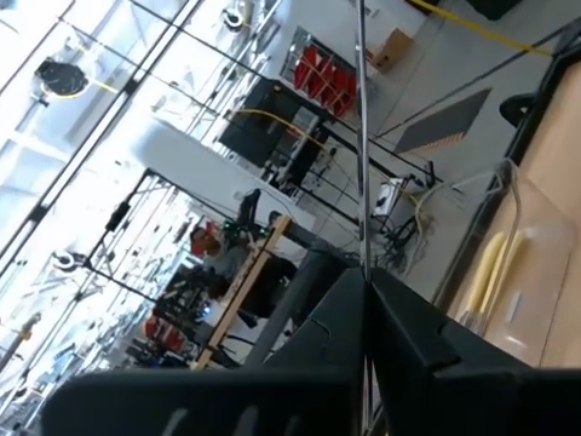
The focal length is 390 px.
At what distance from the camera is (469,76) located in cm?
343.3

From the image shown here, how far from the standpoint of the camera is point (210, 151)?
3.683 meters

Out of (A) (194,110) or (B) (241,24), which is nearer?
(A) (194,110)

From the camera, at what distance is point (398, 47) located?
17.530 ft

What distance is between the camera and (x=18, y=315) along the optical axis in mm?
3779

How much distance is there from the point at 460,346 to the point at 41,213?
3.830 m

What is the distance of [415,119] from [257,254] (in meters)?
2.420

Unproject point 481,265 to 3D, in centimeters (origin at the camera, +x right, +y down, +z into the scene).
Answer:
(24.5, 6.1, 48.0)

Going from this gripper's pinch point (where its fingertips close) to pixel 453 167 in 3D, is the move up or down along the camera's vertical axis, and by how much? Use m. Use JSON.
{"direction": "up", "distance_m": 0.383}

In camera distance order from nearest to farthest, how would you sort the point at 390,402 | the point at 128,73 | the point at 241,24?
the point at 390,402 → the point at 128,73 → the point at 241,24

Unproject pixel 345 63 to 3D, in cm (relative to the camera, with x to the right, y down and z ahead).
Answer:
(73.6, -204.2, 514.6)

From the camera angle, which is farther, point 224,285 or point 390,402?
point 224,285

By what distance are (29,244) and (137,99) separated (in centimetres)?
156.6

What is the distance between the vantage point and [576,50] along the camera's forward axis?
0.539 m

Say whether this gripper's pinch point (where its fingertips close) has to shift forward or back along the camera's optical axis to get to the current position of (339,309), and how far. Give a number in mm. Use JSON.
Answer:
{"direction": "back", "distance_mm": 31}

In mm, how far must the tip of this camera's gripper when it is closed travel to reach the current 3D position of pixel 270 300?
3042

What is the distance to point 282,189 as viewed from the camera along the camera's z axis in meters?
3.132

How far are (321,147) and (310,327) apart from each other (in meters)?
2.978

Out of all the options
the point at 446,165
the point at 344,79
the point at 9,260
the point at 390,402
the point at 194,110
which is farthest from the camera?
the point at 344,79

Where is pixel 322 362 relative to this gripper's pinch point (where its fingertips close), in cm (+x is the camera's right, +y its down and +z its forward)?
(-1.6, 0.2, -5.0)

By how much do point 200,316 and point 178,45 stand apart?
270.8 cm

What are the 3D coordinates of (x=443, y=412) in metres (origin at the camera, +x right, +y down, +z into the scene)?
(0.021, 0.027, 0.052)

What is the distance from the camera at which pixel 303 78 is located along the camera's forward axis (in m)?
5.004

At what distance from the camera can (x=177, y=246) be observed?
12.313 feet

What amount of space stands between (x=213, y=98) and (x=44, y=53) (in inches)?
57.83

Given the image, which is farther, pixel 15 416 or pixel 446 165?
pixel 15 416

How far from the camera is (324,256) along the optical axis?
2.548m
